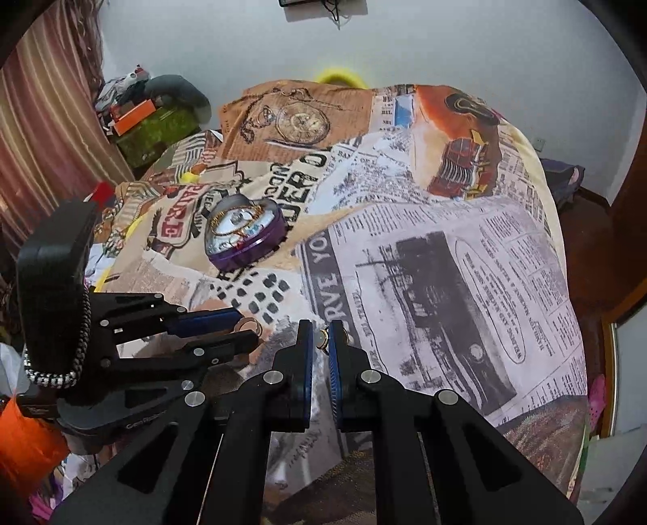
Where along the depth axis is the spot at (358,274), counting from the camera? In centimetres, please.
It's 20.3 cm away.
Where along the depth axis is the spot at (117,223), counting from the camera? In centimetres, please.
It's 69.0 cm away.
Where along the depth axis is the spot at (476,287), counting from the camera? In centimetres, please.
It's 19.0 cm away.
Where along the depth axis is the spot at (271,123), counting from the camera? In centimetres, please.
It's 50.7 cm away.
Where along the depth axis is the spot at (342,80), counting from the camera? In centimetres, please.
It's 106.2 cm away.
